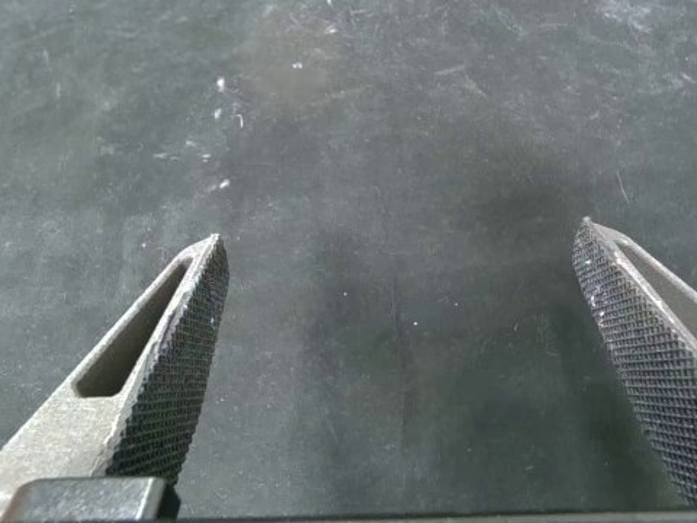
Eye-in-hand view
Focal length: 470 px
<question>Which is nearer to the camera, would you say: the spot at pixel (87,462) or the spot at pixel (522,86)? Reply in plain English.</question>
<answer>Pretty sure it's the spot at pixel (87,462).</answer>
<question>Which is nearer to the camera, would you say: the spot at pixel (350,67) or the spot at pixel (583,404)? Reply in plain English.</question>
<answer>Pretty sure it's the spot at pixel (583,404).</answer>
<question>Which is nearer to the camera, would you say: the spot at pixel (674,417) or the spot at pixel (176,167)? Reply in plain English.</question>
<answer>Pretty sure it's the spot at pixel (674,417).</answer>
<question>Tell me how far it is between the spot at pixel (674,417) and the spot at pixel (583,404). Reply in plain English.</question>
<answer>It comes to 10 centimeters.</answer>
